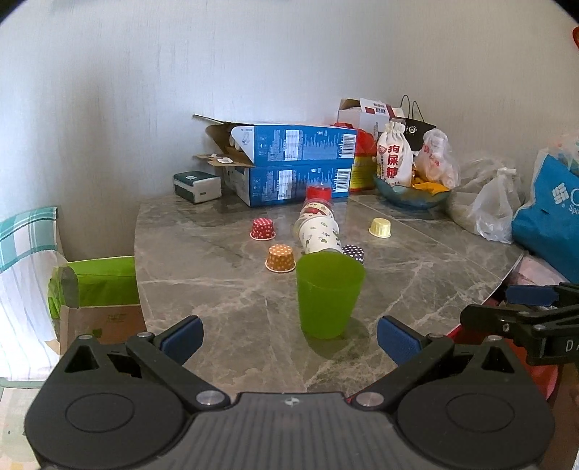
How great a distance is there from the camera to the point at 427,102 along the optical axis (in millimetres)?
941

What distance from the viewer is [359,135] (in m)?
0.757

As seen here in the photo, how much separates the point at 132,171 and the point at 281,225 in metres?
0.495

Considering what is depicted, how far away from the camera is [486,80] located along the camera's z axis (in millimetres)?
663

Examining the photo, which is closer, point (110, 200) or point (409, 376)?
point (409, 376)

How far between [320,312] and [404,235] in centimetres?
37.7

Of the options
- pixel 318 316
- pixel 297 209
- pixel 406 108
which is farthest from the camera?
pixel 406 108

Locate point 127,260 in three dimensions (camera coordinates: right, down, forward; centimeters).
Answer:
(-34.3, 0.7, 50.1)

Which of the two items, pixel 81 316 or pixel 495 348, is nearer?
pixel 495 348

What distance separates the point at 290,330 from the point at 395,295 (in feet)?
0.560

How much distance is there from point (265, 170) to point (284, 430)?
2.050ft

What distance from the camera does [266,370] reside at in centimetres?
25.9

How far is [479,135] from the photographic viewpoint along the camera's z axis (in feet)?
2.606

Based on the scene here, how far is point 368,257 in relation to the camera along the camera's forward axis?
46.7cm

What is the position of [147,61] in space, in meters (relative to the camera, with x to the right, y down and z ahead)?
(-0.404, -0.558, 0.538)

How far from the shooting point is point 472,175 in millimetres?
657

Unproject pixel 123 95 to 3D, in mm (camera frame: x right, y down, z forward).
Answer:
(-469, -456, 554)

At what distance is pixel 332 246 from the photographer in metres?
0.389

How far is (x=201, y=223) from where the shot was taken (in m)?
0.572

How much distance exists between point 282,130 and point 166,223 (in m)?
0.345

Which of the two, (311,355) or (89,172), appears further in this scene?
(89,172)

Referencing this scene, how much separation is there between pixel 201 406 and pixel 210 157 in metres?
0.738

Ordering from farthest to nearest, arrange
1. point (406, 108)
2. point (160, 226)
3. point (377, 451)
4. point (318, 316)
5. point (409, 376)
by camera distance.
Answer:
1. point (406, 108)
2. point (160, 226)
3. point (318, 316)
4. point (409, 376)
5. point (377, 451)
